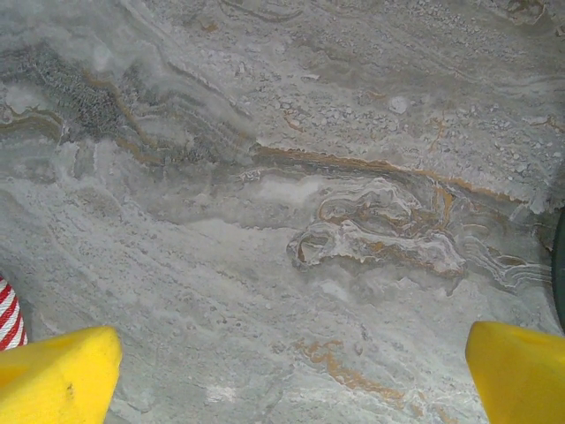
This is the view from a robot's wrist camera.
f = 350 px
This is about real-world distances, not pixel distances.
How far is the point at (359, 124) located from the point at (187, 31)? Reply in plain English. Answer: The real-world distance between the point at (359, 124) and the point at (187, 31) is approximately 0.116 metres.
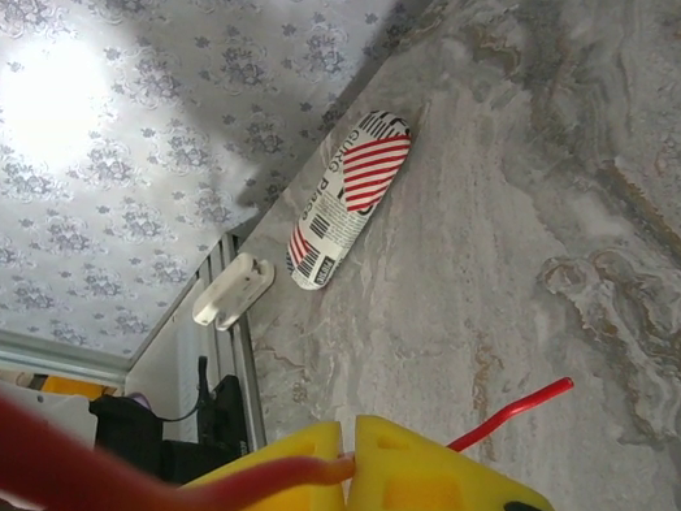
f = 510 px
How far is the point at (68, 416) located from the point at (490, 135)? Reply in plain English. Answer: The real-world distance between the point at (68, 416) and the point at (490, 135) is approximately 0.342 metres.
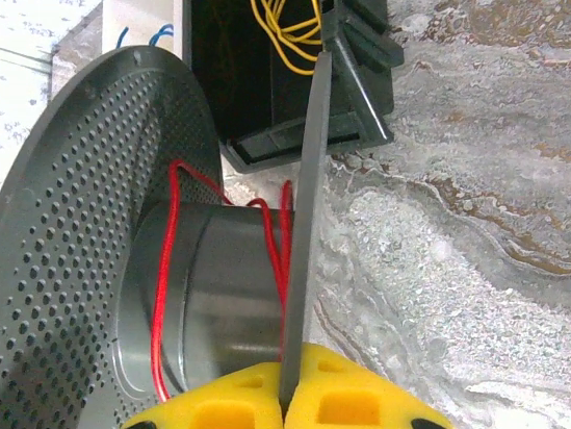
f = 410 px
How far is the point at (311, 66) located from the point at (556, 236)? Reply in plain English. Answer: The real-world distance between the point at (311, 66) and the point at (556, 236) is approximately 0.184 metres.
